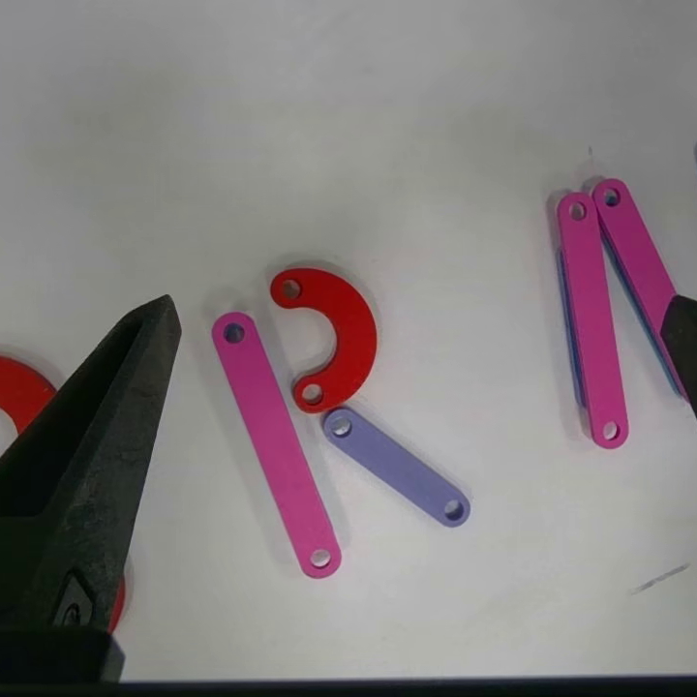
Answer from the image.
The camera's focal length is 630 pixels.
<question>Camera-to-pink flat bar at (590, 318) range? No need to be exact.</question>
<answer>Approximately 31 centimeters</answer>
